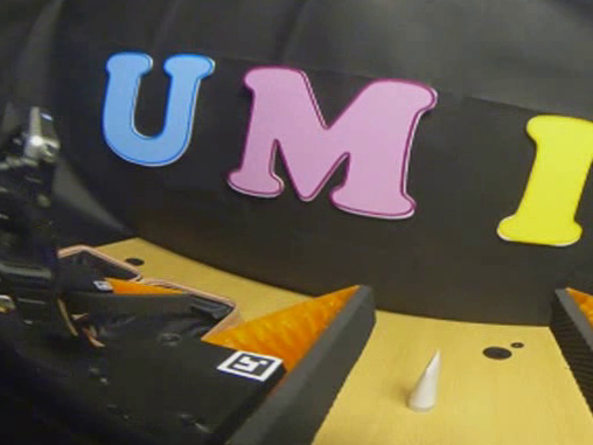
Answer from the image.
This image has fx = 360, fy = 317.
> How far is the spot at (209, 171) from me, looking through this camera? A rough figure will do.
Around 75 cm
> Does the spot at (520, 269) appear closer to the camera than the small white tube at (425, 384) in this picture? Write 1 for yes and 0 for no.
0
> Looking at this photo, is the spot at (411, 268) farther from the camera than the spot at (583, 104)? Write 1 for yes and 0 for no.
1
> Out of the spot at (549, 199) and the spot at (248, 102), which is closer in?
The spot at (549, 199)
